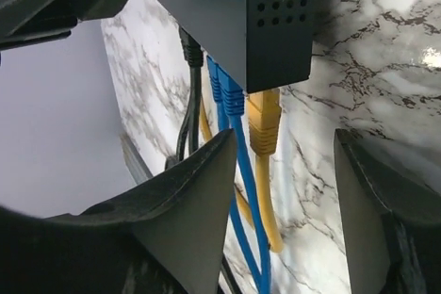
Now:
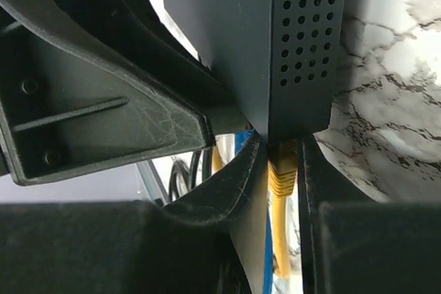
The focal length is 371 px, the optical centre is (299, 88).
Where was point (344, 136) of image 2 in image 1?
[343, 89]
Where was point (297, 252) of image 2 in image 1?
[303, 222]
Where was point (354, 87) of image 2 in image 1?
[350, 34]
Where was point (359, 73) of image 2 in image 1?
[355, 19]
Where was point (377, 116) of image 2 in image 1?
[377, 60]
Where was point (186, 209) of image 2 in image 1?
on the gripper
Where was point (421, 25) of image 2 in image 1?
out of view
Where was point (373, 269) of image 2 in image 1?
on the gripper
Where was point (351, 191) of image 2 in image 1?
on the gripper
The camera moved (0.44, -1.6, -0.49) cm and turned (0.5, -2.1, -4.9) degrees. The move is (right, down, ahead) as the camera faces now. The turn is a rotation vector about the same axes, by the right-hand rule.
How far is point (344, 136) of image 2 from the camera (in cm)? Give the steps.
Same point in image 1: (343, 89)
Lens distortion: small
With the camera's turn undone = (343, 89) rotated by (-0.5, 2.1, 4.9) degrees = (356, 97)
Parallax in y = 97 - 136 = -39 px
Pixels from centre = 97 - 88 = 9 px
Depth = (focal length · move down - pixels from centre · move ahead) / parallax = (371 · (-1.6) - 9 · (-0.49)) / (-39) = (-593.6 - (-4.41)) / (-39) = -589.19 / (-39) = 15.1 cm
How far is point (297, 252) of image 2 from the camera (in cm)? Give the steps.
Same point in image 1: (303, 222)
Lens distortion: small
With the camera's turn undone = (303, 222) rotated by (-0.5, 2.1, 4.9) degrees = (305, 226)
Parallax in y = 226 - 252 = -26 px
Pixels from centre = 226 - 88 = 138 px
Depth = (focal length · move down - pixels from centre · move ahead) / parallax = (371 · (-1.6) - 138 · (-0.49)) / (-26) = (-593.6 - (-67.62)) / (-26) = -525.98 / (-26) = 20.2 cm
